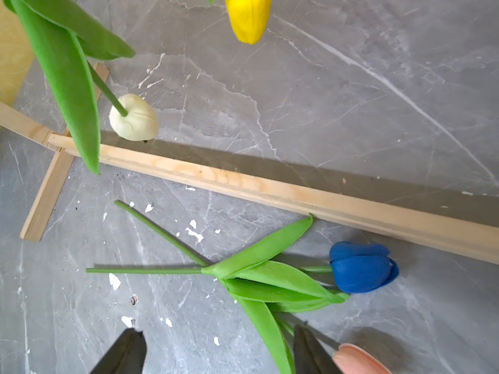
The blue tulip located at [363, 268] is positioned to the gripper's right.
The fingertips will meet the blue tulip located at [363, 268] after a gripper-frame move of 10.3 cm right, 4.3 cm down and 8.3 cm forward.
